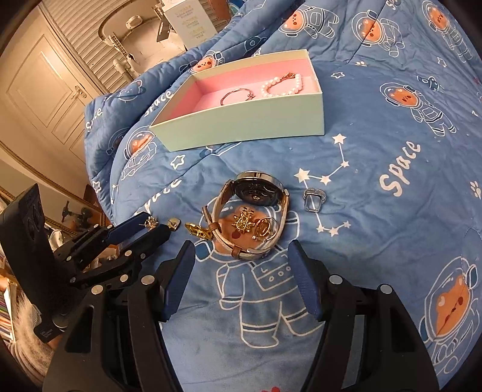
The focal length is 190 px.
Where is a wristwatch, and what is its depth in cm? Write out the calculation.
Position in the image: (256, 188)
Edge pixels: (221, 245), (280, 182)
Apparent size = √((280 − 221)² + (245 − 182)²) = 86 px
Physical size ≈ 6.0 cm
Depth = focal length × physical size / apparent size = 190 × 6.0 / 86 = 13.3 cm
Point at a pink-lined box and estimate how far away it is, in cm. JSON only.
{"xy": [193, 120], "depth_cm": 18.4}
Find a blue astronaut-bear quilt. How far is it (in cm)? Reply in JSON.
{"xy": [395, 163], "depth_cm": 11.8}
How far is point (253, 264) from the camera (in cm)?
12.4
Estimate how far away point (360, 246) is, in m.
0.10
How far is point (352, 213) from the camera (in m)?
0.12
